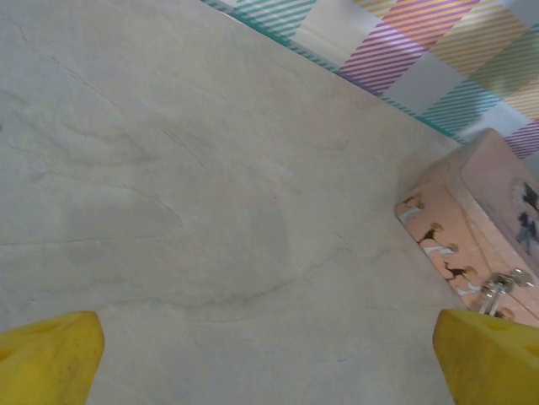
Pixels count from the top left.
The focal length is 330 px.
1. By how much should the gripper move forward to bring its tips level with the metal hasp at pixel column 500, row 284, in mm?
The metal hasp at pixel column 500, row 284: 201mm.
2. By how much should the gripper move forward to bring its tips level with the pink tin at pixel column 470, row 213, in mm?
The pink tin at pixel column 470, row 213: 221mm.
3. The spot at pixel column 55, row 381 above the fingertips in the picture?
No.
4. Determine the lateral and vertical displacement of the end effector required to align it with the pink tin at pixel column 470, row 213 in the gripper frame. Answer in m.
Go 0.205m right and 0.080m down.
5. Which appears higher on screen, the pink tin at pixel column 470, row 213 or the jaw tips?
In the camera image, the pink tin at pixel column 470, row 213 appears higher than the jaw tips.
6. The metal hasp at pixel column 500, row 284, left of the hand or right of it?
I'd say right.
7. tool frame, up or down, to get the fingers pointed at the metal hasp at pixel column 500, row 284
It's down in the gripper's frame.
